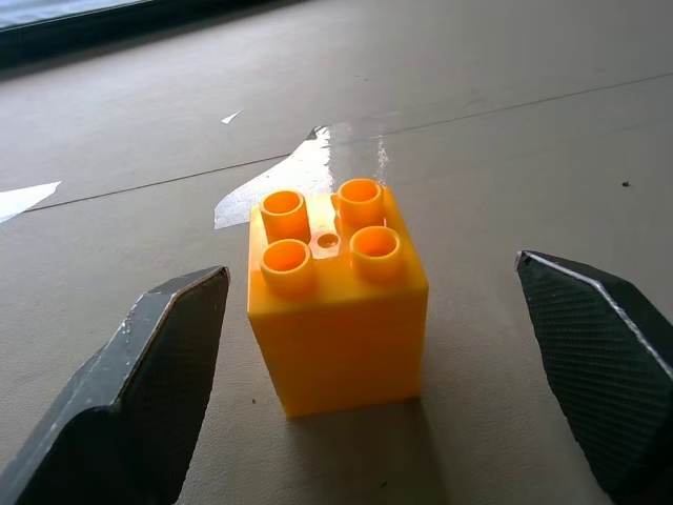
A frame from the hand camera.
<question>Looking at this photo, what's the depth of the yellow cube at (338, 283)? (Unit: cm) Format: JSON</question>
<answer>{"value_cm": 7.7}</answer>
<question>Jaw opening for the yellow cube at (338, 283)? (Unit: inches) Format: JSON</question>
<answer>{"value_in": 1.3}</answer>
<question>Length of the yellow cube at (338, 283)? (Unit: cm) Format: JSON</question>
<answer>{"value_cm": 5.0}</answer>
